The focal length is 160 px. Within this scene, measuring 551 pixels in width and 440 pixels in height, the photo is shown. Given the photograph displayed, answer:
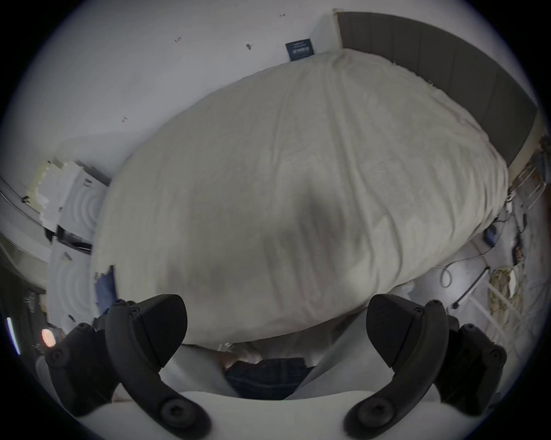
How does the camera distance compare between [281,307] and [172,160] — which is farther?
[172,160]

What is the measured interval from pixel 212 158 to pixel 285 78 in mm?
481

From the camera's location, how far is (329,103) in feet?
1.19

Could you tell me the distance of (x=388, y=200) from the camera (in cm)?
23.9

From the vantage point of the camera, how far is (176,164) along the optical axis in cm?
47.5

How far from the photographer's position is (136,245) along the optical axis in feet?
1.30

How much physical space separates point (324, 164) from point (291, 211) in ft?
0.38

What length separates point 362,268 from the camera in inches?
8.72

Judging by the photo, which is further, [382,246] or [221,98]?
[221,98]

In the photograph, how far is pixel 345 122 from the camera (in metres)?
0.32

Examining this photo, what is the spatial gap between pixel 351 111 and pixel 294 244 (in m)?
0.37

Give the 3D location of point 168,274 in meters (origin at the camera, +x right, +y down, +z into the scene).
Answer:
(-0.254, 0.130, 0.320)

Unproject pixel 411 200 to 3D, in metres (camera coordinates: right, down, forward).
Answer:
(0.244, -0.036, 0.225)

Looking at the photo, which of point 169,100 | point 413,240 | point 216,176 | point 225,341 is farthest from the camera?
point 169,100

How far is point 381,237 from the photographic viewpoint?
226mm

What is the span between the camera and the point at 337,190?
0.28 m

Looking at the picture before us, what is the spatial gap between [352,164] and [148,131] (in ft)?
4.44

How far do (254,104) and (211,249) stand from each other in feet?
1.61

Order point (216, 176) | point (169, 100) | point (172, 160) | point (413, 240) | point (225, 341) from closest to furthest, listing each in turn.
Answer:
1. point (413, 240)
2. point (225, 341)
3. point (216, 176)
4. point (172, 160)
5. point (169, 100)

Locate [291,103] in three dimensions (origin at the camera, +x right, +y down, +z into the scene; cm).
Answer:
(5.0, -35.5, 41.0)

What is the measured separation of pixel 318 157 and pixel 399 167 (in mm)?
170

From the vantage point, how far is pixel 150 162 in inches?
23.37

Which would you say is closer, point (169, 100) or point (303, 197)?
point (303, 197)
